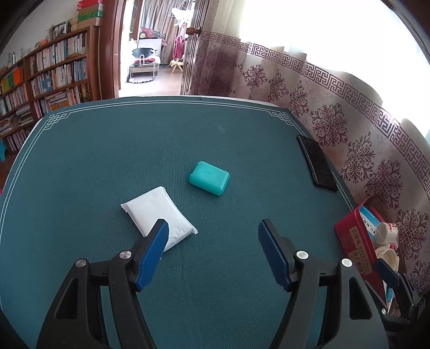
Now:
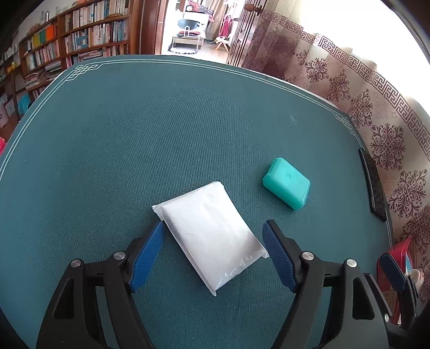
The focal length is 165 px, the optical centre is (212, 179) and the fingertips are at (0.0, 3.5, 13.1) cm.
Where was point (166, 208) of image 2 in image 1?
[128, 205]
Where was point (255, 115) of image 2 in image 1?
[185, 134]
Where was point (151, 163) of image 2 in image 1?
[114, 183]
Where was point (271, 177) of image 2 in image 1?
[193, 176]
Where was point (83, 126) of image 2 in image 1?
[64, 165]
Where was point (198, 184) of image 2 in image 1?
[145, 190]
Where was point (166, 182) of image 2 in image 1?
[125, 192]
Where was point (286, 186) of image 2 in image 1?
[205, 180]
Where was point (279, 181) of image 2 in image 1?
[199, 177]
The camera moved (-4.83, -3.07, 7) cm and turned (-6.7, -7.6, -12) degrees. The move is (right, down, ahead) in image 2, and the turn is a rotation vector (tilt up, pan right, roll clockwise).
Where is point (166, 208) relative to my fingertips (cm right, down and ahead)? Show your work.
Match in image 1: (128, 205)
Lens distortion: large, but it mostly cancels out here
With the camera's turn undone = (128, 205) rotated by (6.7, 7.6, 12) degrees = (153, 170)
Shift in y = 170 - 208 = -38 px
Pixels from centre = 170 - 179 = -9 px
Depth = (focal length * move down - pixels from centre * move ahead) / shift = (165 * (-3.07) - (-9) * 7) / (-38) = (-506.55 - (-63)) / (-38) = -443.55 / (-38) = 11.7 cm
Right of the camera = (x - centre x) * depth / focal length = (166 - 212) * 11.7 / 165 = -3.3 cm
Down from the camera = (y - centre y) * depth / focal length = (208 - 179) * 11.7 / 165 = 2.1 cm
Offset = (right, down, depth) - fingertips = (-3.3, 2.1, 11.7) - (0.0, 3.5, 13.1) = (-3.3, -1.4, -1.4) cm
If I closed now, would that point be between the fingertips? maybe
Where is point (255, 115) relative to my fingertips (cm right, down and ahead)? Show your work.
Match in image 1: (185, 134)
Lens distortion: too large to triangulate
Depth ≈ 21.6 cm
Right of the camera ≈ 6.0 cm
Down from the camera ≈ -9.1 cm
Offset = (right, down, depth) - fingertips = (6.0, -9.1, 21.6) - (0.0, 3.5, 13.1) = (6.0, -12.6, 8.5) cm
If I closed now, would that point be between the fingertips? no
